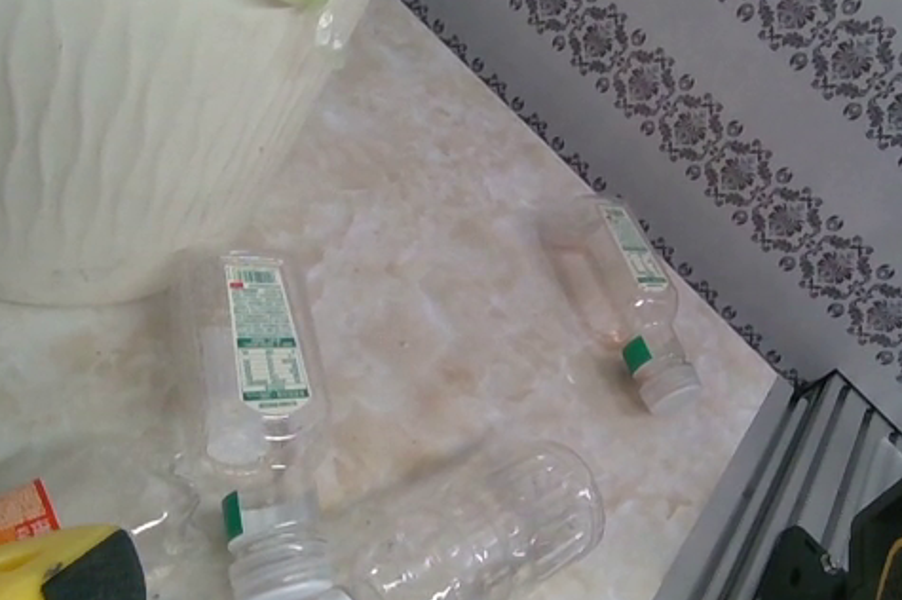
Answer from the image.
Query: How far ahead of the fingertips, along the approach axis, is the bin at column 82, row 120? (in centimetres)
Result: roughly 19.6 cm
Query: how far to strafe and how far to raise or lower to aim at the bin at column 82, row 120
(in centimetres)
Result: 15.4 cm to the left; 1.2 cm up
